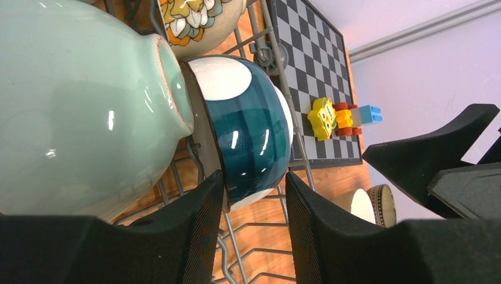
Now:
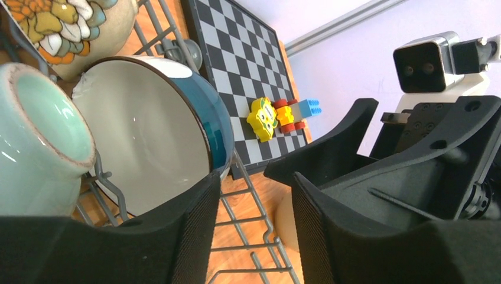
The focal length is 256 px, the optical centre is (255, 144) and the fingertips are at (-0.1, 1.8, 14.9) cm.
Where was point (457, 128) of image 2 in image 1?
out of view
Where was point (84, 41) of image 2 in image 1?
[201, 28]
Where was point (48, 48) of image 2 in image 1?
[174, 29]
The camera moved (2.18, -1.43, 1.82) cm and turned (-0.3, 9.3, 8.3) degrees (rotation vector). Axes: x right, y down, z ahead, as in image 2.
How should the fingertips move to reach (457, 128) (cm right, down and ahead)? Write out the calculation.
Match in image 1: out of view, so can't triangulate
Estimated depth ≈ 14.2 cm
Right of the camera ≈ 11.4 cm
Down from the camera ≈ -0.9 cm
From the fingertips = (right, down, depth) - fingertips = (11.4, -0.9, 14.2) - (-0.1, 1.8, 14.9) = (11.5, -2.7, -0.7) cm
Would closing now pinch that exact spot? no
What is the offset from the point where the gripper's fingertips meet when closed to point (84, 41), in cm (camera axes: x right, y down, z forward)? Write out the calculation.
Match in image 1: (201, 28)
Lens distortion: small
Without the rotation = (201, 28) rotated by (0.3, -9.3, -8.3) degrees = (138, 33)
Disparity in x = 138 - 84 = 54 px
Pixels from centre = 138 - 255 = -117 px
Depth = (focal length × move right - pixels from centre × move ahead) / disparity = (256 × 2.18 - (-117) × 1.82) / 54 = (558.08 - (-212.94)) / 54 = 771.02 / 54 = 14.3 cm
Right of the camera ≈ -9.7 cm
Down from the camera ≈ -5.9 cm
From the fingertips = (right, down, depth) - fingertips = (-9.7, -5.9, 14.3) - (-0.1, 1.8, 14.9) = (-9.6, -7.7, -0.6) cm
Would closing now pinch that exact spot? no
